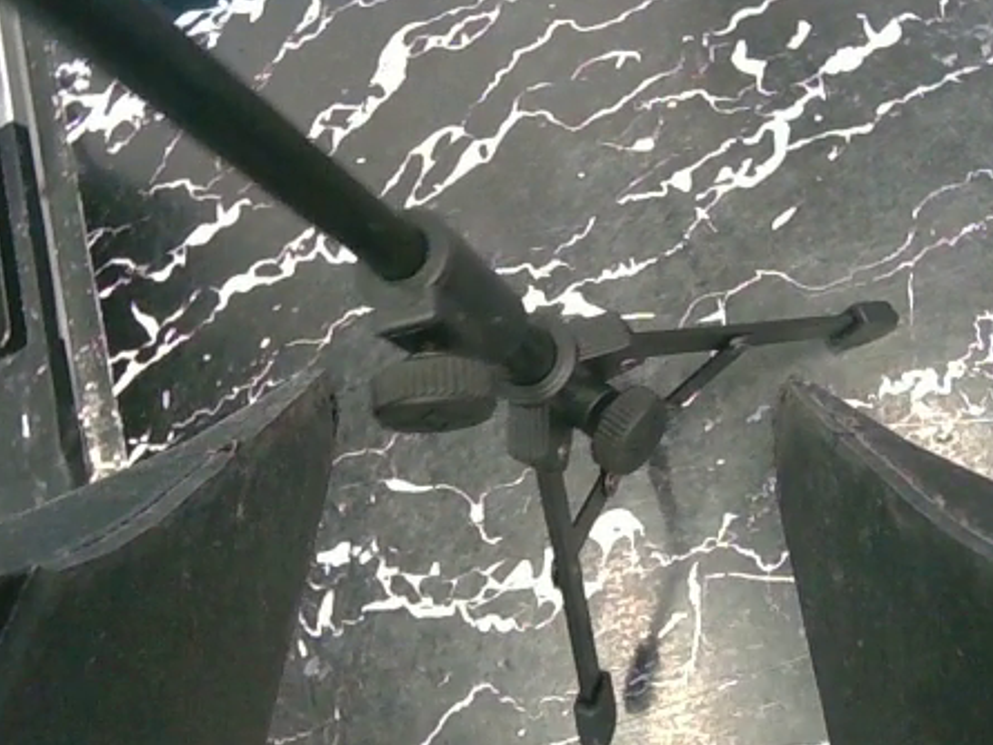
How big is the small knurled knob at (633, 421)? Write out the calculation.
Real size ≈ 2.3 cm
Endpoints: (608, 472), (649, 390)
Apparent size = √((649 - 608)² + (472 - 390)²) = 92 px
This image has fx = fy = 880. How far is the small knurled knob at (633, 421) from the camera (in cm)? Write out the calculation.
Depth = focal length · real size / apparent size = 880 · 2.3 / 92 = 22.0 cm
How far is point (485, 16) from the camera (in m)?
0.366
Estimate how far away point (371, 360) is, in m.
0.345
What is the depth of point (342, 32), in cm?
39.1
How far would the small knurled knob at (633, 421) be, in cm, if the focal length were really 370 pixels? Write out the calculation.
Depth = focal length · real size / apparent size = 370 · 2.3 / 92 = 9.2 cm
